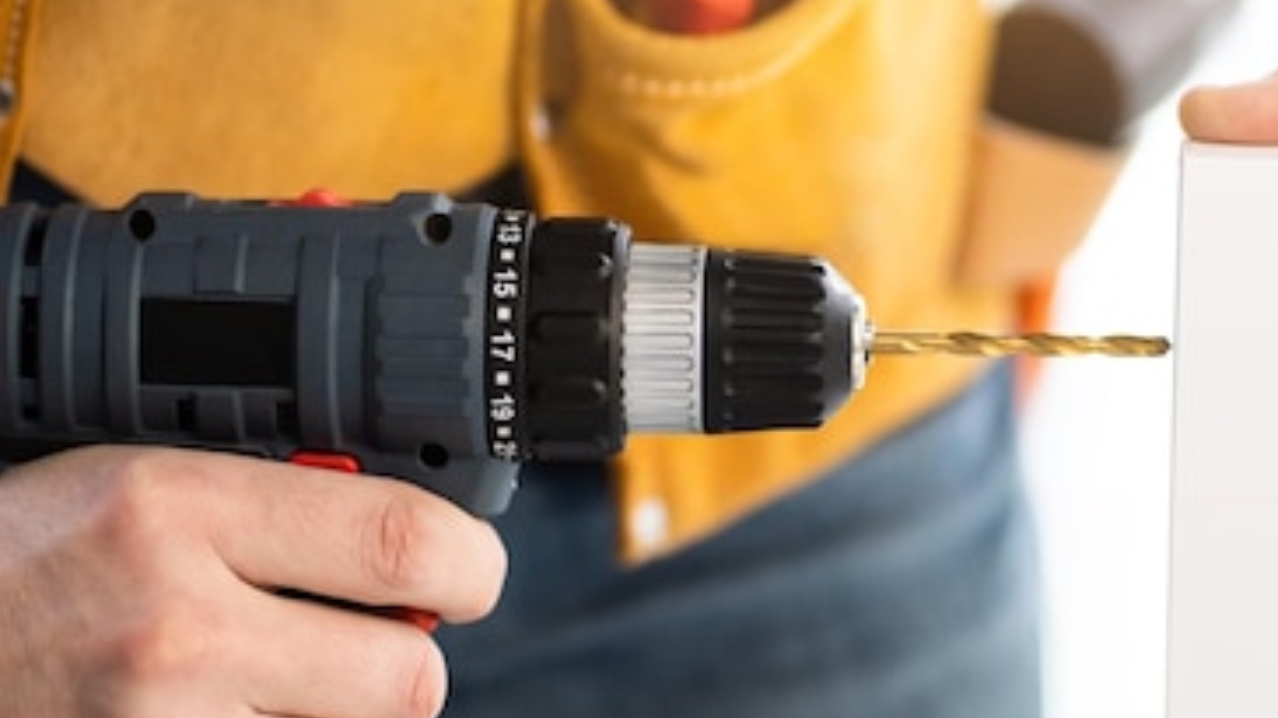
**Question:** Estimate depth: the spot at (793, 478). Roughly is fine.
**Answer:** ~896 mm

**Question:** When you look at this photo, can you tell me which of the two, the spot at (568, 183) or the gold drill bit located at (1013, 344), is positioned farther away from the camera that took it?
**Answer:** the spot at (568, 183)

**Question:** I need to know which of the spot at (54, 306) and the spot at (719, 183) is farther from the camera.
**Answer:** the spot at (719, 183)

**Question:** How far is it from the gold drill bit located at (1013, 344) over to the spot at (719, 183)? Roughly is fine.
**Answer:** ~142 mm

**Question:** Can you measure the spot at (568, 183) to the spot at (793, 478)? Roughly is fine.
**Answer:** ~104 mm

